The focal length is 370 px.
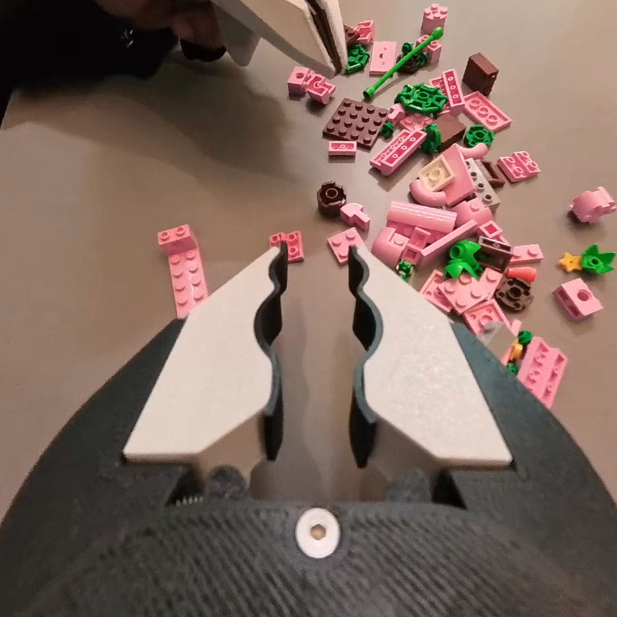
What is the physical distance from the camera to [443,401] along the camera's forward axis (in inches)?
2.90

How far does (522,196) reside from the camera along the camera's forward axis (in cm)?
18.8

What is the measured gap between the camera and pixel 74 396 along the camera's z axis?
172 mm

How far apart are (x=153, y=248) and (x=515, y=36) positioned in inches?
11.01

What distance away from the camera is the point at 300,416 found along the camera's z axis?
160mm

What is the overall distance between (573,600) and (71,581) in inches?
2.42

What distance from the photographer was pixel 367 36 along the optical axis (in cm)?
23.6

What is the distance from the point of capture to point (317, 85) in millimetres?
221

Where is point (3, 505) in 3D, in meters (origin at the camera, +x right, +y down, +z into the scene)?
(-0.122, 0.078, 0.159)

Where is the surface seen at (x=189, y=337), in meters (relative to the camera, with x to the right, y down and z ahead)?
(-0.029, 0.006, 0.090)

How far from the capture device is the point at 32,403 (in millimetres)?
173

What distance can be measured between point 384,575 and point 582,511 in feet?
0.111

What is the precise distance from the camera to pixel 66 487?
0.062m

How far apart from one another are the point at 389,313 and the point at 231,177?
155mm

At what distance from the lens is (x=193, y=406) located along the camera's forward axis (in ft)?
0.244

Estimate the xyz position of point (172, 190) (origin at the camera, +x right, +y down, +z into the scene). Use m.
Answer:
(-0.079, -0.071, 0.212)
